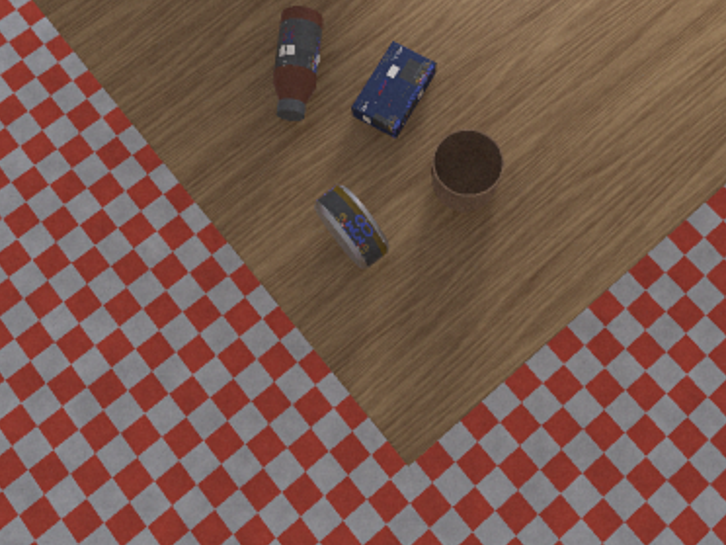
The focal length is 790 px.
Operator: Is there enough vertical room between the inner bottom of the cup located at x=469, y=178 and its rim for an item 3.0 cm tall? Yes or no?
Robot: yes
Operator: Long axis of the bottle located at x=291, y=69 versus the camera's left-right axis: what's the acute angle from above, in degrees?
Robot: 85
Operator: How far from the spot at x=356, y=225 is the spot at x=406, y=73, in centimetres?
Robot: 20.3
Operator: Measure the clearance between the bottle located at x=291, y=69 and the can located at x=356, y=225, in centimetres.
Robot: 9.6
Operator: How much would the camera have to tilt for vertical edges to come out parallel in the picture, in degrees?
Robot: 77
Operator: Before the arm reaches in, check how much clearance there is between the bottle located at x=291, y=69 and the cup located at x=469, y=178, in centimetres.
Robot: 14.8
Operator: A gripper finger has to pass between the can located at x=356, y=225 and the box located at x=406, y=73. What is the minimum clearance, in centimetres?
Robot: 8.9
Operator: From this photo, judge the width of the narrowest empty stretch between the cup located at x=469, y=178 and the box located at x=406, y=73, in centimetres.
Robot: 5.2
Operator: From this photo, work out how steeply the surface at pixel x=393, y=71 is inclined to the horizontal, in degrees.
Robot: 0
